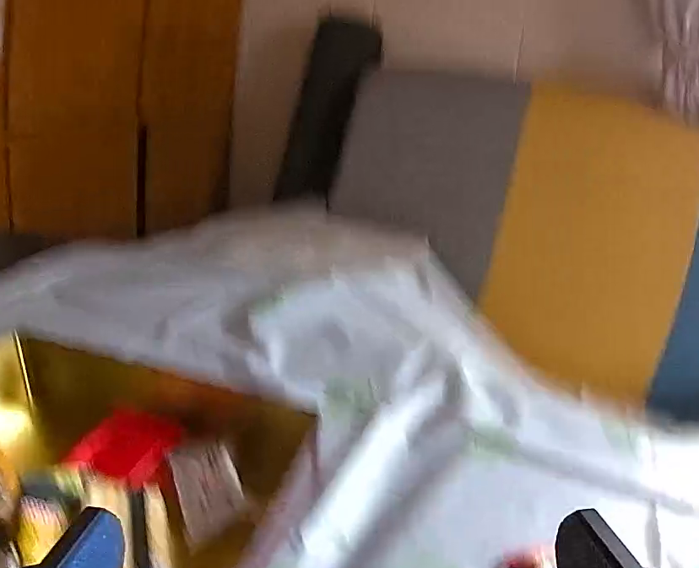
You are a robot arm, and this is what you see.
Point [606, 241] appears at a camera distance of 0.876 m.
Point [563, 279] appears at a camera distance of 0.916 m.
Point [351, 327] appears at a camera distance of 0.520 m.
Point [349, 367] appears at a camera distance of 0.444 m.
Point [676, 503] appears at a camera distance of 0.322 m.
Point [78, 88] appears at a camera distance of 0.957 m.
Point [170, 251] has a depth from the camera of 0.686 m.
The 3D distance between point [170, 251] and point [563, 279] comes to 0.685 m.
